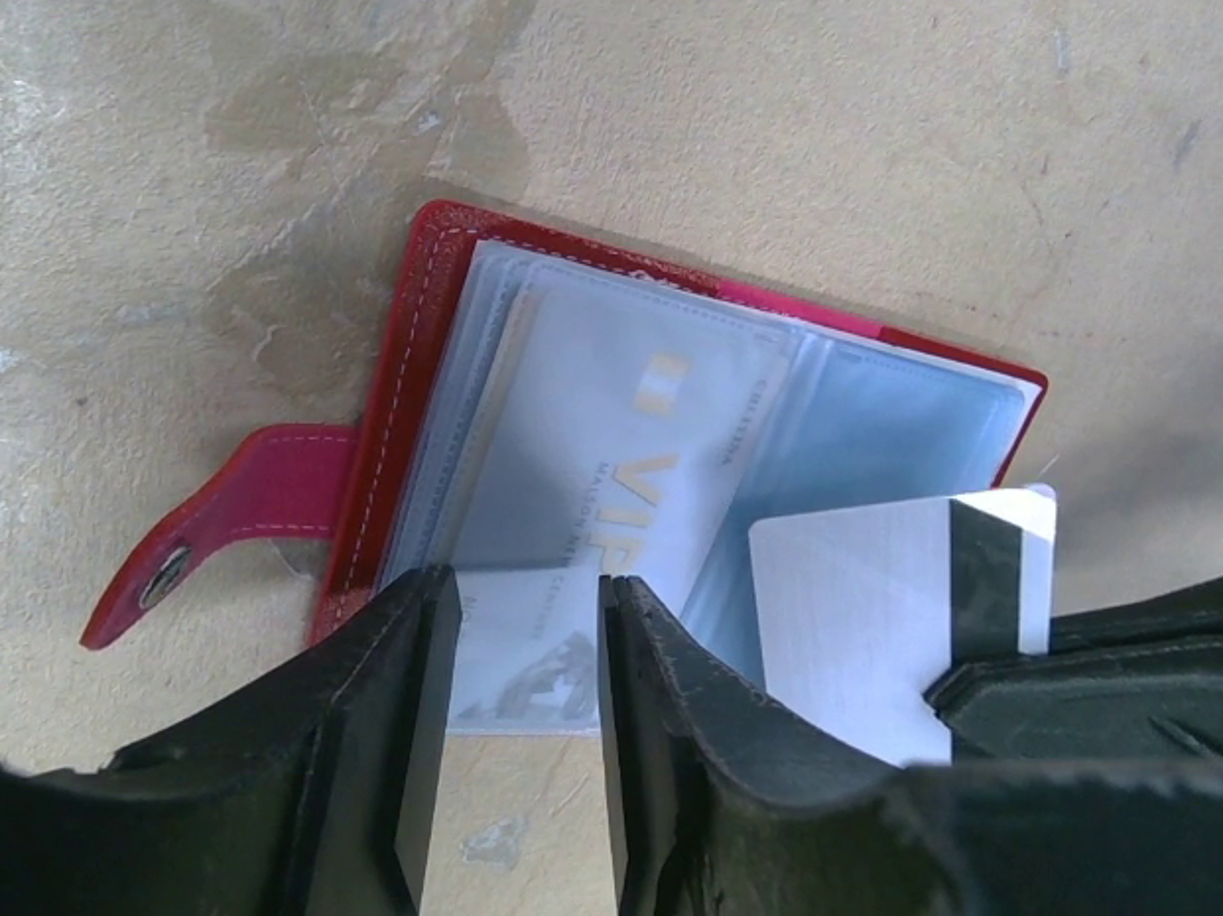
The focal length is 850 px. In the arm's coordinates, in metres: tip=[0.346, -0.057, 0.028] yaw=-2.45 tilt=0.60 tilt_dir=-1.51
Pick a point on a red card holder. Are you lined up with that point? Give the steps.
Red card holder: at (308, 483)
Spot straight below the gripper: (506, 565)
Error right in the image ≈ -0.032 m
Error up in the image ≈ 0.019 m
Image right, in the arm's axes = (cos(yaw), sin(yaw)) = (cos(-2.45), sin(-2.45)) = (-0.770, -0.638)
Image up, in the arm's axes = (-sin(yaw), cos(yaw)) = (0.638, -0.770)
Move = error right × image right + error up × image up = -0.032 × (-0.770, -0.638) + 0.019 × (0.638, -0.770) = (0.037, 0.006) m
New position = tip + move = (0.346, -0.057) + (0.037, 0.006) = (0.383, -0.051) m
Length of the move = √(0.037² + 0.006²) = 0.037 m
Lined up (within 0.02 m)? 0.037 ≥ 0.02, so no
